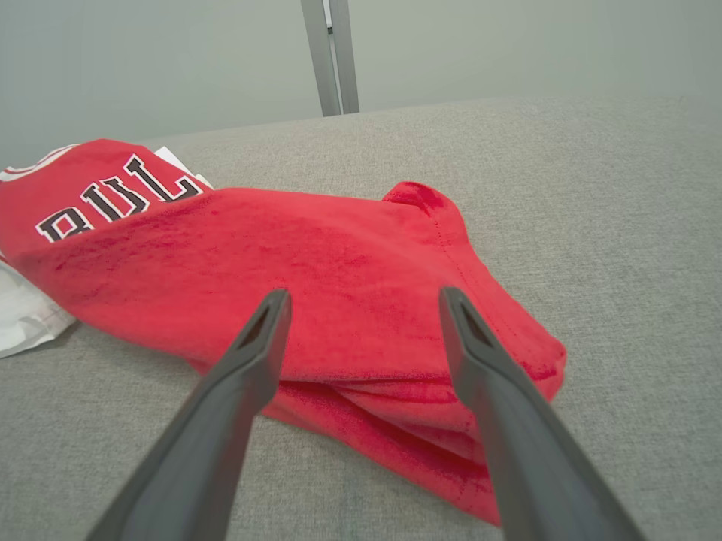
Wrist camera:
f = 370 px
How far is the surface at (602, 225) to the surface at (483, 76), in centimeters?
55.9 centimeters.
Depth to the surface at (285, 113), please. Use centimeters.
73.2 centimeters.
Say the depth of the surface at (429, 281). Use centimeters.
16.3 centimeters.
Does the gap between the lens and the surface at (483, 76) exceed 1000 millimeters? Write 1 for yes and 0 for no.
0
